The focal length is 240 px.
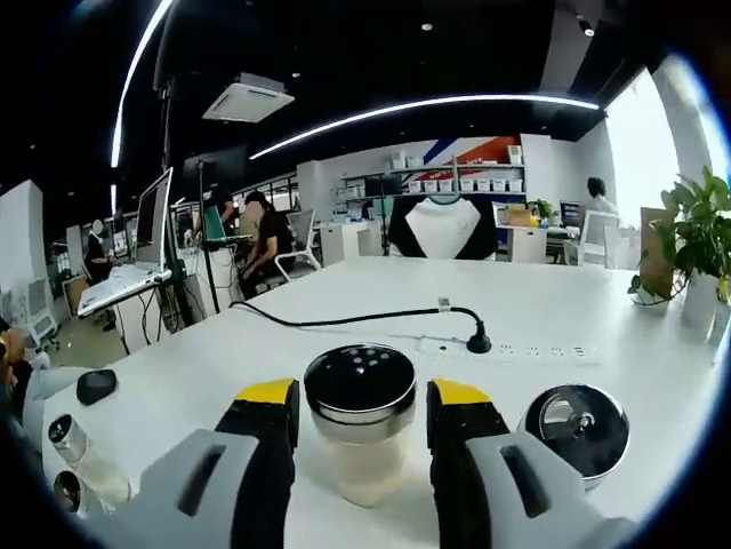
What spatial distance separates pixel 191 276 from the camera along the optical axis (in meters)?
1.541

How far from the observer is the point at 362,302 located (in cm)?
51.4

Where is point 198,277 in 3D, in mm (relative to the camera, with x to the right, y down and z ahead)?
(-1292, 30, 1581)

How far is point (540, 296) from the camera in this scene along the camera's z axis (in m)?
0.432

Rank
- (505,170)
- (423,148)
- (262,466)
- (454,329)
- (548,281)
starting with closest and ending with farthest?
(262,466), (454,329), (548,281), (505,170), (423,148)

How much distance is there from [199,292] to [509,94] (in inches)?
162.99

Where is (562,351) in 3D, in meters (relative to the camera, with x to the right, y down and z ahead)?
(0.287, 0.112, 0.242)

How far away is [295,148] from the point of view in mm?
4965

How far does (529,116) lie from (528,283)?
15.428ft

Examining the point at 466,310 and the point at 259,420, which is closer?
the point at 259,420

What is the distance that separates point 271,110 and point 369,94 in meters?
1.509

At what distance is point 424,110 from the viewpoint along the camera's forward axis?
12.007 feet

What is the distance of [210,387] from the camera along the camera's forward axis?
24.5 cm

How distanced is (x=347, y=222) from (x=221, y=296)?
7.862 ft

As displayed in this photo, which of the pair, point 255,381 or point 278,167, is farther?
point 278,167

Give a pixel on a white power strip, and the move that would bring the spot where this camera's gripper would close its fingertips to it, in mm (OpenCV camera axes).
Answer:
[514, 349], offset (204, 52, 152)

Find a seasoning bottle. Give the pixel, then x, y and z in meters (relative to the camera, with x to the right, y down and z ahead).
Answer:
(359,424), at (-0.001, 0.061, 0.084)

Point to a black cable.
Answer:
[343,320]

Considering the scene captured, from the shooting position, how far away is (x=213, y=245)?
1.553 meters

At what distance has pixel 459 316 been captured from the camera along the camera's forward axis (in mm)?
405
